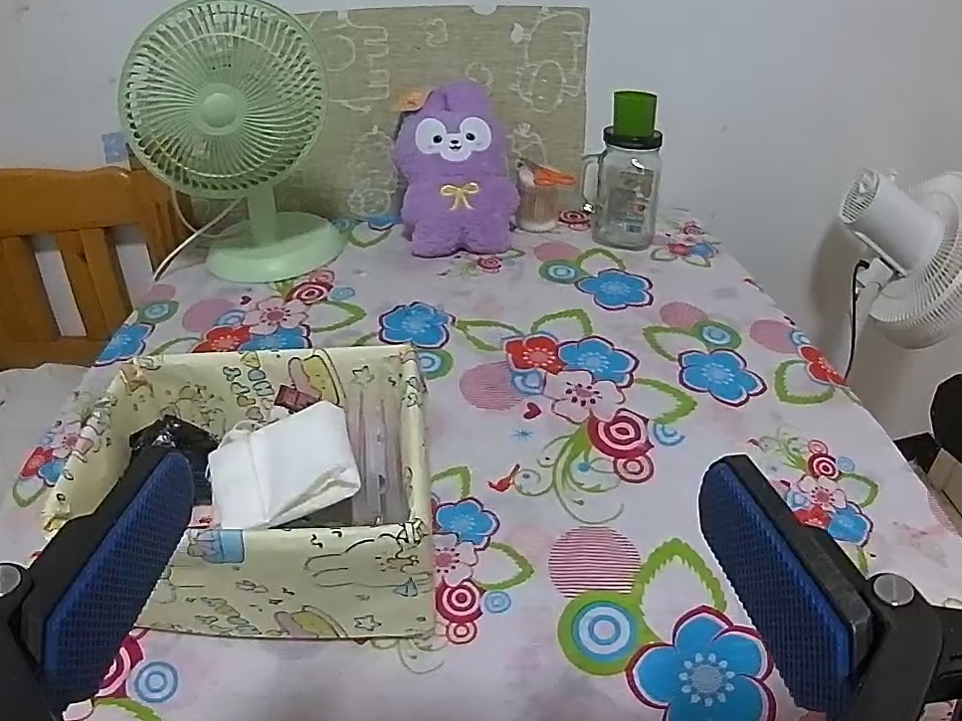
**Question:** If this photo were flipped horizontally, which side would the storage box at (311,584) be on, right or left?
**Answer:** Right.

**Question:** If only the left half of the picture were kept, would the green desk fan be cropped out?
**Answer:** No.

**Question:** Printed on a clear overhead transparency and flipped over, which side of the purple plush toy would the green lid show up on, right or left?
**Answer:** Left.

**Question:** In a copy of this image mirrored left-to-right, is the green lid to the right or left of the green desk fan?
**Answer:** Left.

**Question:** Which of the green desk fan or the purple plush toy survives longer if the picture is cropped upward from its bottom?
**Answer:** The green desk fan.

